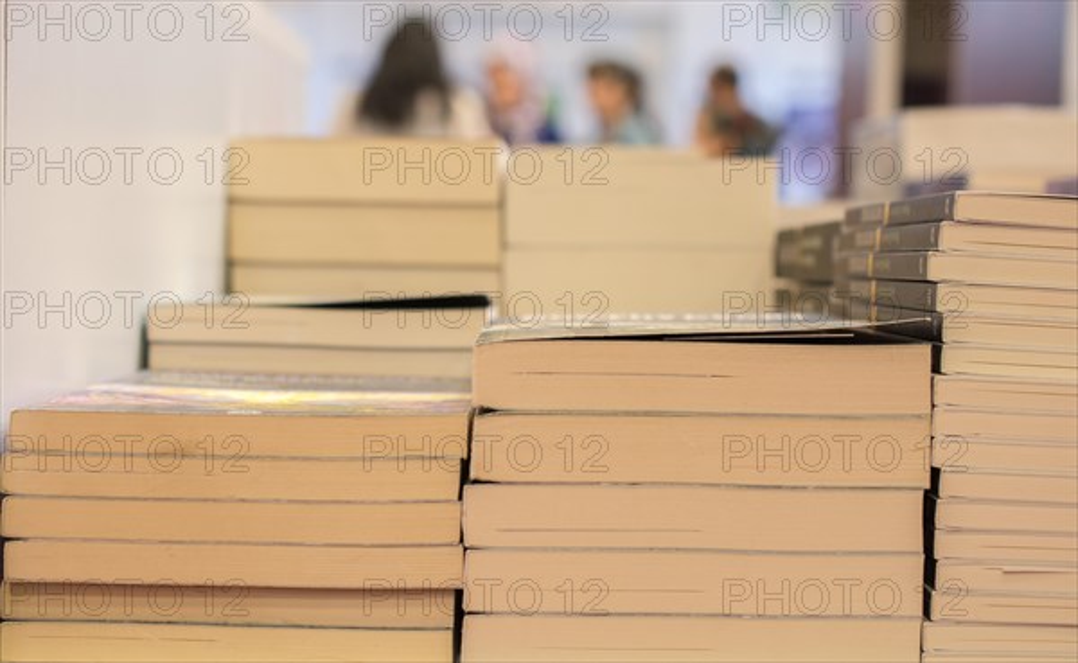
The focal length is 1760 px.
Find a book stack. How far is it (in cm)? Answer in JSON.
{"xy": [318, 335], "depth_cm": 67.9}
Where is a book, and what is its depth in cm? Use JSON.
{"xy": [250, 419], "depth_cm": 56.9}
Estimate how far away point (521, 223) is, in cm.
77.0
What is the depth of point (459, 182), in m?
0.764
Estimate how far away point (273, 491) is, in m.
0.567
